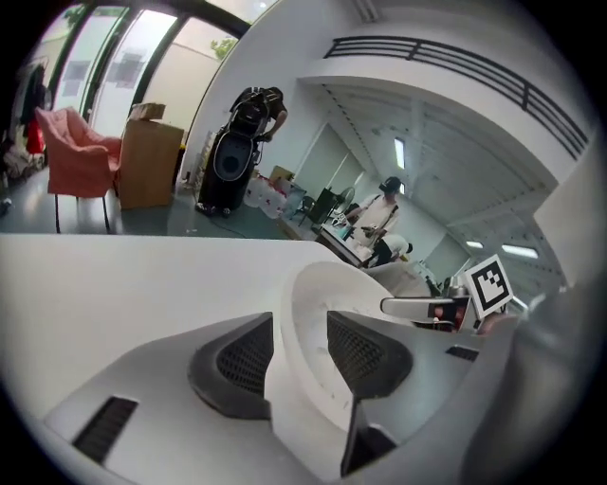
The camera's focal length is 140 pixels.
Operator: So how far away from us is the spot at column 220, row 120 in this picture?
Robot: 161 cm.
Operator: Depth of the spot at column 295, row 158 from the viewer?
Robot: 300 cm.
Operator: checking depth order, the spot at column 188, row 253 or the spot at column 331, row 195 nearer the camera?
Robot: The spot at column 188, row 253.
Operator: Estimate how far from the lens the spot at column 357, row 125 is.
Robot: 273 cm.
